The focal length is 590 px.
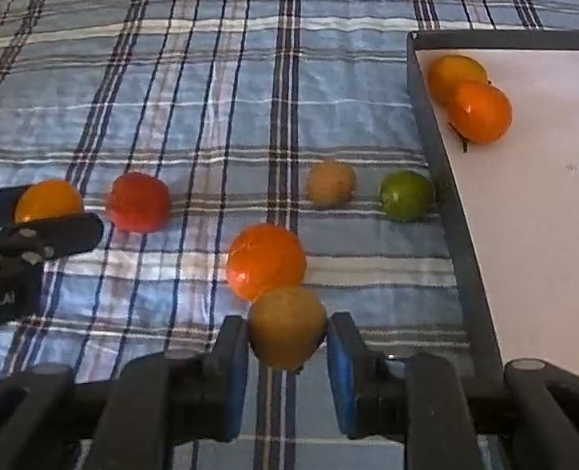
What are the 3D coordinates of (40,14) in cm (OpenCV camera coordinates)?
(-22.2, -19.3, 46.8)

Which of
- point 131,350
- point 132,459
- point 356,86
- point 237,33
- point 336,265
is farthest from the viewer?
point 237,33

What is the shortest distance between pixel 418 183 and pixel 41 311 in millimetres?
209

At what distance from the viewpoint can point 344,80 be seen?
0.385 m

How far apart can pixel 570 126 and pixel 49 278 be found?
1.063ft

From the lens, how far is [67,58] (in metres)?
0.423

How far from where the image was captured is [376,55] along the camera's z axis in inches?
15.81

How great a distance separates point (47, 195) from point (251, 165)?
0.131 meters

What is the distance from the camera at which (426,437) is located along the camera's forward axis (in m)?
0.072

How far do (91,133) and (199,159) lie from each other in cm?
8.2

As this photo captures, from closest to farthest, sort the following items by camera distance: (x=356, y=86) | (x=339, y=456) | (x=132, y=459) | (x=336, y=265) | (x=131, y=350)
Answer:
(x=132, y=459)
(x=339, y=456)
(x=131, y=350)
(x=336, y=265)
(x=356, y=86)

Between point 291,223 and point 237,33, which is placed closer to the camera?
point 291,223

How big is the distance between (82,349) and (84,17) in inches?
12.19

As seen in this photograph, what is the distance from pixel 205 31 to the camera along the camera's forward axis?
43.2 cm

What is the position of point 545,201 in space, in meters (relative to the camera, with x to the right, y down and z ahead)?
(0.143, -0.017, 0.310)

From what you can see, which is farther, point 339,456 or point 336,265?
point 336,265

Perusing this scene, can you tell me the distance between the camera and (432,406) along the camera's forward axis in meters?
0.080

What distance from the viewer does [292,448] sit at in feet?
0.776

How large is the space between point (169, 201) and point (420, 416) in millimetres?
254

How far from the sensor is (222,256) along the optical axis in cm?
30.7

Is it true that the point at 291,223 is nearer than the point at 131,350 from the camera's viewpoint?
No

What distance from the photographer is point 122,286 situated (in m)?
0.299

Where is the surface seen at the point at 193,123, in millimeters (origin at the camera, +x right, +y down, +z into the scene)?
(-61, -71, 370)
